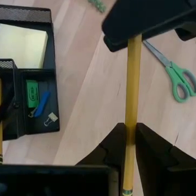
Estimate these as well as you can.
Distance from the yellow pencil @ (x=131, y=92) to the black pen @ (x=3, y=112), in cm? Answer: My estimate is 20.0 centimeters.
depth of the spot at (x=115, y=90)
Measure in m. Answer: Depth: 0.364 meters.
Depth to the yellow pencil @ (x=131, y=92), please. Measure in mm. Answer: I'd say 93 millimeters.
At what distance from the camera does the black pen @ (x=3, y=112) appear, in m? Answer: It's 0.236 meters away.
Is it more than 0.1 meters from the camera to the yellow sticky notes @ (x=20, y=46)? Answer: Yes.
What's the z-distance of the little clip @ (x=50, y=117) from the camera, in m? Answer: Close to 0.323 meters.
